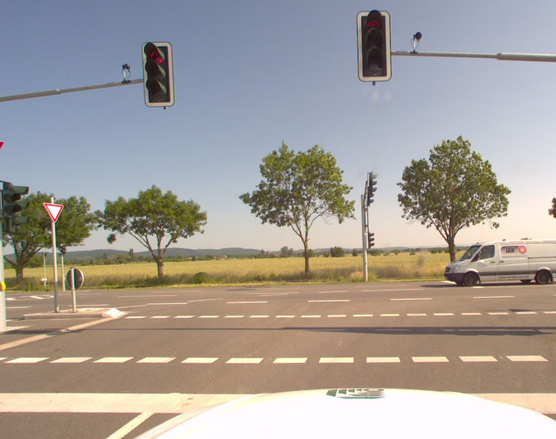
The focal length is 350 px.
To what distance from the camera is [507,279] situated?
1552cm

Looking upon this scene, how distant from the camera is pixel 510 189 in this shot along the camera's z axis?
97.8 ft

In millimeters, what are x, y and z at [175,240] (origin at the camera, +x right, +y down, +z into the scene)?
(-10464, 2325, 40939)

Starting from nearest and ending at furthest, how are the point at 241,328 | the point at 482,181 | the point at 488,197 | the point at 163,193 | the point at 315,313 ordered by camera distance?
the point at 241,328 → the point at 315,313 → the point at 488,197 → the point at 482,181 → the point at 163,193

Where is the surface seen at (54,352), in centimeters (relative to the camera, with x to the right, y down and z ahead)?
(-365, 225, 666)

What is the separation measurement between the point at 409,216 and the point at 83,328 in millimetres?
30887

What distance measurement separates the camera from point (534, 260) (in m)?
15.3

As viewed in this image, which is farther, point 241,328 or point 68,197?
point 68,197

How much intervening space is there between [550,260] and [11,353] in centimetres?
1974

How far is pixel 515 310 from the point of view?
321 inches

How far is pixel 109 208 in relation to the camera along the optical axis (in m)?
35.1

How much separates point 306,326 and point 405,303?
464 centimetres

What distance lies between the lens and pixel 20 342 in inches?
304

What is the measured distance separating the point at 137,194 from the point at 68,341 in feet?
98.2

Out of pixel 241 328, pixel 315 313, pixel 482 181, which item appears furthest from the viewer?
pixel 482 181

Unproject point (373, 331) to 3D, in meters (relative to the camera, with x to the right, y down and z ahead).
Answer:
(1.93, 2.21, 6.70)

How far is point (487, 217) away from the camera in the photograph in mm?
26807

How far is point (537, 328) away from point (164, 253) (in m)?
35.4

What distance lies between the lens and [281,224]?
126ft

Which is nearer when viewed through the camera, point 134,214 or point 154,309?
point 154,309

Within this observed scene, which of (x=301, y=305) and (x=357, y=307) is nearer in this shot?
(x=357, y=307)

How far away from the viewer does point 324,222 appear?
1278 inches

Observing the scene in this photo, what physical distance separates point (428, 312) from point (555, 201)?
32.8 meters
